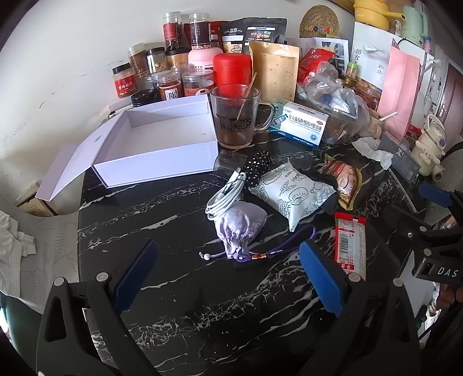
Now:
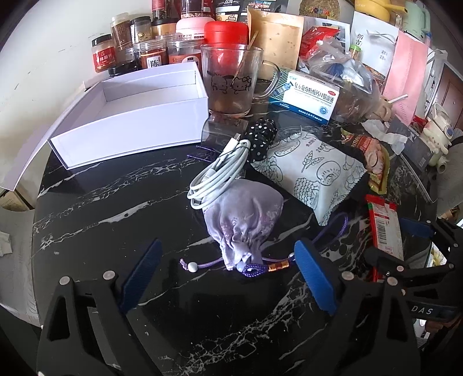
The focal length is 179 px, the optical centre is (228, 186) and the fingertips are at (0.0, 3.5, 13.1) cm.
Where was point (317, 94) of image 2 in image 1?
[307, 124]
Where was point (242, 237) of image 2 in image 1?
[236, 238]
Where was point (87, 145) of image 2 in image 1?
[126, 171]
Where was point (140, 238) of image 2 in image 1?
[172, 239]
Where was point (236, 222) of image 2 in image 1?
[233, 229]
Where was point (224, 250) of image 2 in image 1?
[226, 246]
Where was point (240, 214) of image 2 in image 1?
[235, 224]
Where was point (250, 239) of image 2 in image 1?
[241, 239]
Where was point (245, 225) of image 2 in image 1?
[238, 231]
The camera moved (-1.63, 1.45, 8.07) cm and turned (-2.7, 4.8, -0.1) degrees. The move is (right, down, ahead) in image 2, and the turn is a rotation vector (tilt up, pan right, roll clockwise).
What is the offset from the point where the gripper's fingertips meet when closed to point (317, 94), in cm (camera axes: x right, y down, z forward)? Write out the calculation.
Match in image 1: (307, 124)
Lens distortion: too large to triangulate
Estimated depth ~ 24.3 cm
Right of the camera ~ 14.8 cm
Down from the camera ~ -15.5 cm
Offset = (right, down, depth) - fingertips = (14.8, -15.5, 24.3) - (0.0, 3.5, 13.1) = (14.8, -19.0, 11.2) cm
Between the fingers? no
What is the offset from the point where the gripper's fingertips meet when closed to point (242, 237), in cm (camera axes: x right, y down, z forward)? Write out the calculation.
Match in image 1: (236, 238)
Lens distortion: small
With the camera's turn undone = (236, 238) rotated by (2.7, -4.8, 0.1) degrees = (221, 229)
Shift in x = 221 - 242 = -21 px
Pixels from centre = 221 - 228 = -7 px
Depth = (focal length * move right - pixels from centre * move ahead) / shift = (179 * (-1.63) - (-7) * 8.07) / (-21) = (-291.77 - (-56.49)) / (-21) = -235.28 / (-21) = 11.2 cm
Right of the camera = (x - centre x) * depth / focal length = (242 - 228) * 11.2 / 179 = 0.9 cm
Down from the camera = (y - centre y) * depth / focal length = (237 - 186) * 11.2 / 179 = 3.2 cm
Offset = (right, down, depth) - fingertips = (0.9, 3.2, 11.2) - (0.0, 3.5, 13.1) = (0.9, -0.3, -1.9) cm
Between the fingers? yes
